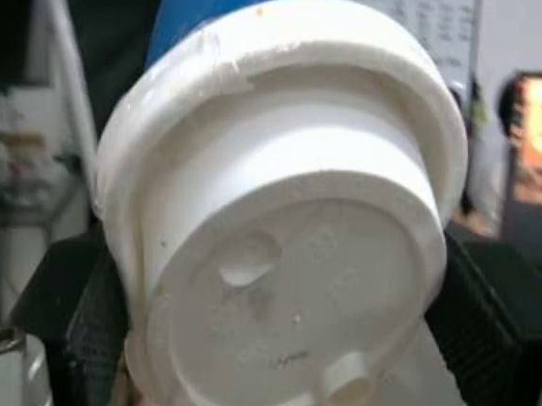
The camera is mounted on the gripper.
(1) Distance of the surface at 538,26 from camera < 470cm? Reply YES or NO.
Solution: YES.
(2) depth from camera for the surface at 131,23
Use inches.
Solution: 44.8in.
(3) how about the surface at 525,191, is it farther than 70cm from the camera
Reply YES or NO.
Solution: YES.
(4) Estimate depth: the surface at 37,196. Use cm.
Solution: 163.2cm.
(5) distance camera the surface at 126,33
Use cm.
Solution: 113.1cm.
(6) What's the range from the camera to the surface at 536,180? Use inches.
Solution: 46.9in.
